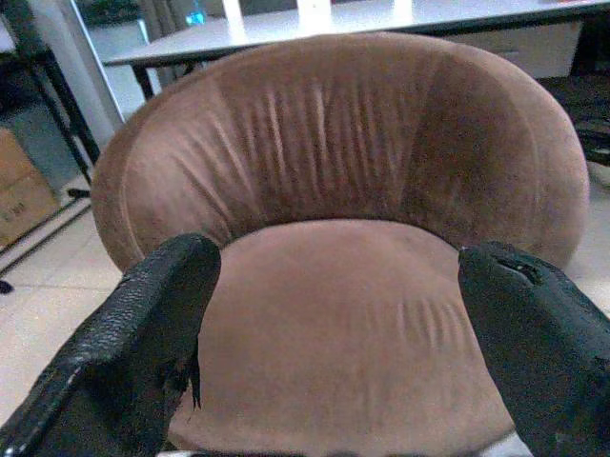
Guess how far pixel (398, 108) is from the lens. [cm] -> 76.8 cm.
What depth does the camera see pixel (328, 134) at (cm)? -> 81.9 cm.
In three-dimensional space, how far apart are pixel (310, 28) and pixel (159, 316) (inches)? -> 43.4 in.
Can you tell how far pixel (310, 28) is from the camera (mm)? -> 1023 mm.
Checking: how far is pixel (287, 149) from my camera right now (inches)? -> 32.8 in.
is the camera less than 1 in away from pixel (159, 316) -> No.
